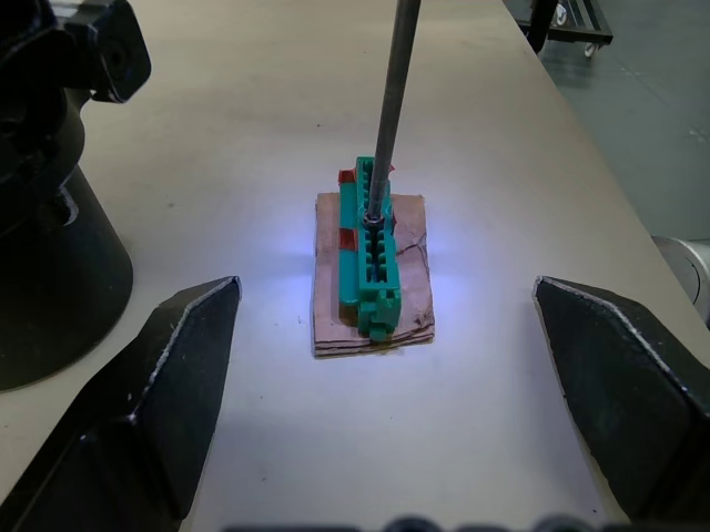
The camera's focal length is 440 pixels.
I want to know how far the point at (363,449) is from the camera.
8.3 cm.
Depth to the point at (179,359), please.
7.0 cm.
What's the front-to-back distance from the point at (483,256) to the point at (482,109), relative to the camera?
4.6 cm.
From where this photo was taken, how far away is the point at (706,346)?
9.5 cm.
